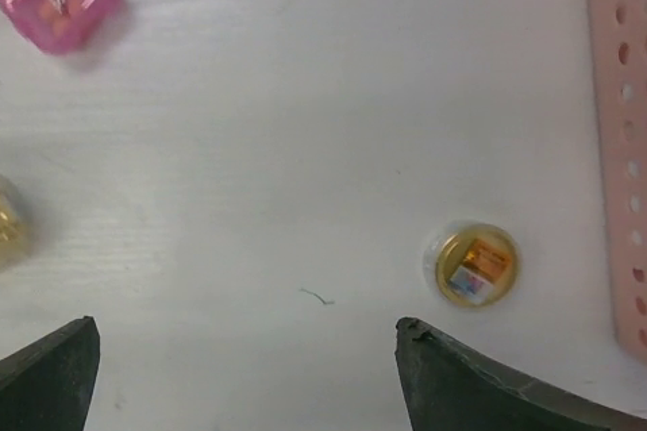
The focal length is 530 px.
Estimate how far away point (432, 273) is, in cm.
24.3
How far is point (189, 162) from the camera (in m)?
0.23
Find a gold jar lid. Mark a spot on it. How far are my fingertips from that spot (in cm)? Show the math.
Where the fingertips would meet: pixel (246, 329), depth: about 14.9 cm
Gold jar lid: pixel (476, 266), depth: about 22.8 cm
Forward = object depth - fingertip depth = 22.8 - 14.9 = 7.9 cm
Right of the fingertips: about 9.9 cm
Down from the fingertips: about -1.8 cm
Distance = sqrt(forward^2 + right^2 + down^2) = sqrt(7.9^2 + 9.9^2 + (-1.8)^2) = 12.8 cm
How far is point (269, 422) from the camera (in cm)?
26.1
